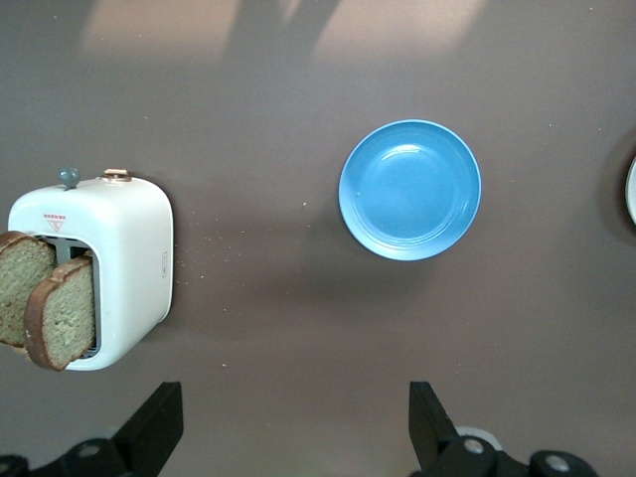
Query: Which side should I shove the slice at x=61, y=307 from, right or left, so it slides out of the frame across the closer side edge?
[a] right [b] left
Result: a
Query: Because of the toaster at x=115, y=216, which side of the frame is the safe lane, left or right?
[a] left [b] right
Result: b
